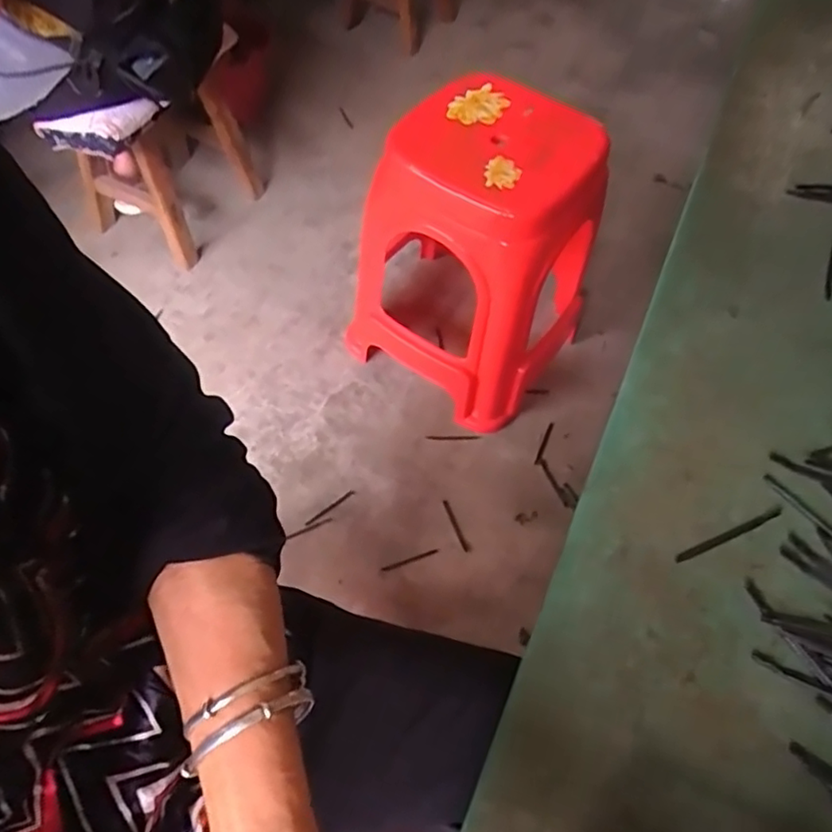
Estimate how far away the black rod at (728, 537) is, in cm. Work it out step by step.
Opposite edges: (675, 560), (782, 510)
Real size ≈ 9.2 cm
Apparent size = sqrt((782 - 675)^2 + (560 - 510)^2) = 118 px
Focal length ≈ 620 px
Depth = focal length * real size / apparent size = 620 * 9.2 / 118 = 48.3 cm
